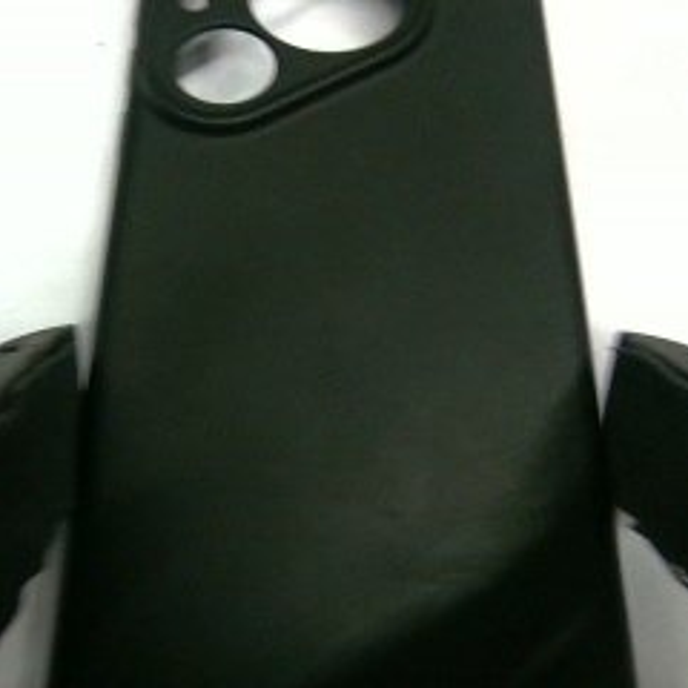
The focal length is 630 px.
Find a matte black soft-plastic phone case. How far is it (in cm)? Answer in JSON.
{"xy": [345, 523], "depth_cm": 8.6}
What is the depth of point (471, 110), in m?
0.104
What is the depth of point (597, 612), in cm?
8.3
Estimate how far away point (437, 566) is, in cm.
8.5
